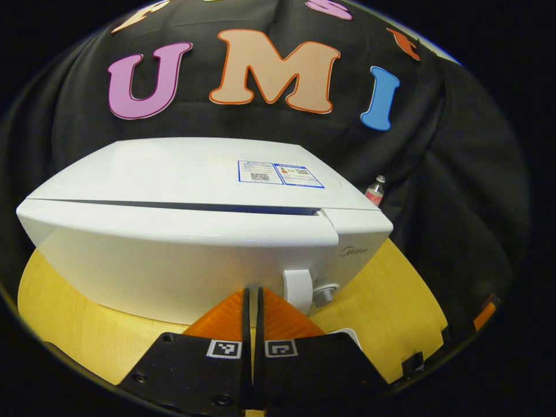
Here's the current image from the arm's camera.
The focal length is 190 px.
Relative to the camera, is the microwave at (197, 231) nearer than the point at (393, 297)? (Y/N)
Y

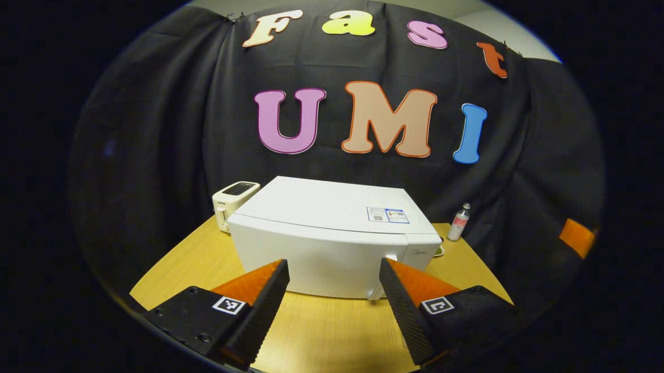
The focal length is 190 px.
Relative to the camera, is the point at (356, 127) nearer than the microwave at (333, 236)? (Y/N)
N

